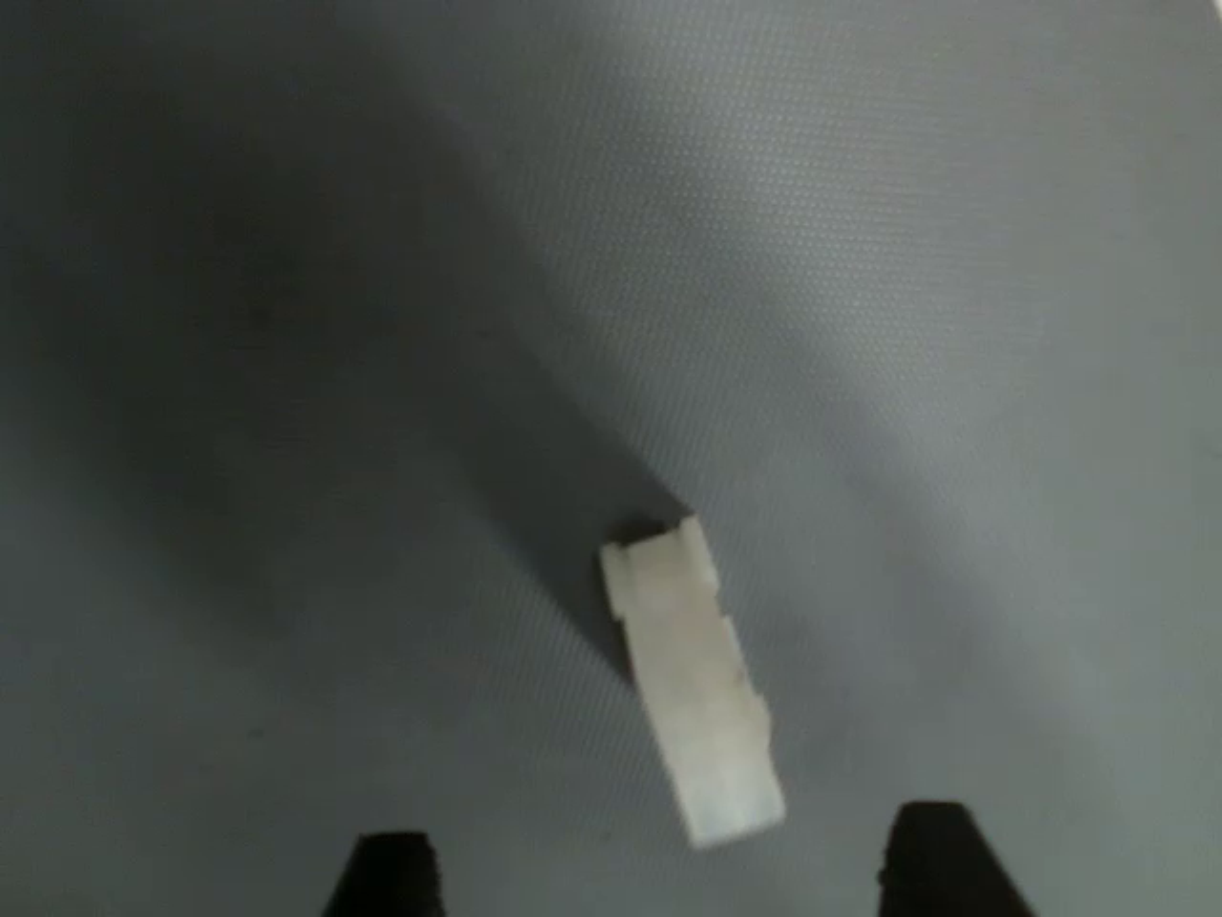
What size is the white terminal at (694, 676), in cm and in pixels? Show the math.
Actual size ≈ 3.2 cm
Edges: (648, 539), (748, 833)
Size in pixels = √((748 − 648)² + (833 − 539)²) = 311 px
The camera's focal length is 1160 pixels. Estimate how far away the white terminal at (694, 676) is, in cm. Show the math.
Distance = focal length × actual size / size in pixels = 1160 × 3.2 / 311 = 11.9 cm
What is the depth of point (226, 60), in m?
0.107
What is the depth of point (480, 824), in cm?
14.4
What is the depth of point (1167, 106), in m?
0.120
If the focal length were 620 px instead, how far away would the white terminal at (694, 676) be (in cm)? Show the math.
Distance = focal length × actual size / size in pixels = 620 × 3.2 / 311 = 6.4 cm
